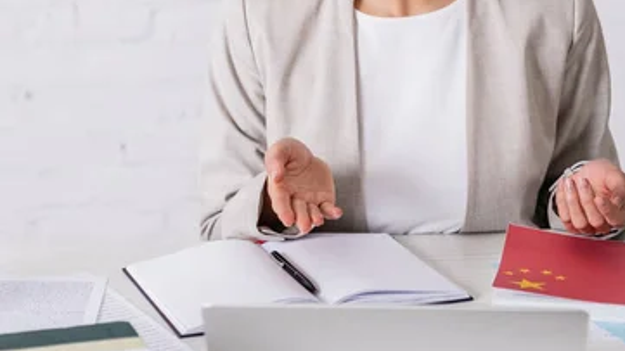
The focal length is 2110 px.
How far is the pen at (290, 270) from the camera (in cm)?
197.8
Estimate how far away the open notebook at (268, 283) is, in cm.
196.0
